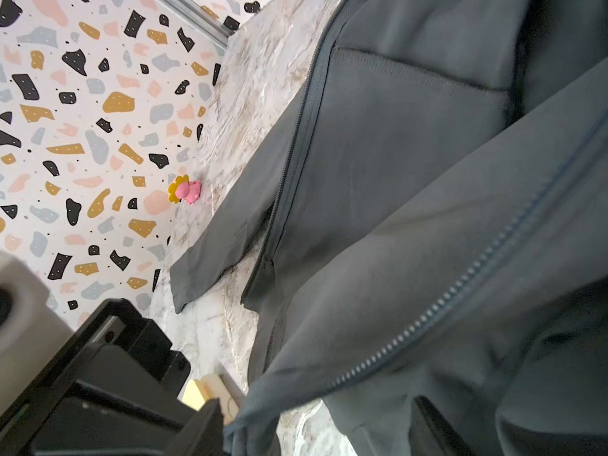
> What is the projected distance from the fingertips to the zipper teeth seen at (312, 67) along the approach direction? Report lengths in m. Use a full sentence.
The axial distance from the jaws to the zipper teeth seen at (312, 67) is 0.208 metres.
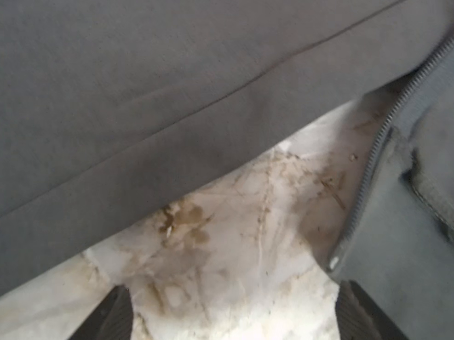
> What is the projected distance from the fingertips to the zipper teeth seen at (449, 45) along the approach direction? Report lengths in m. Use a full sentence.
The axial distance from the jaws to the zipper teeth seen at (449, 45) is 0.078 metres.
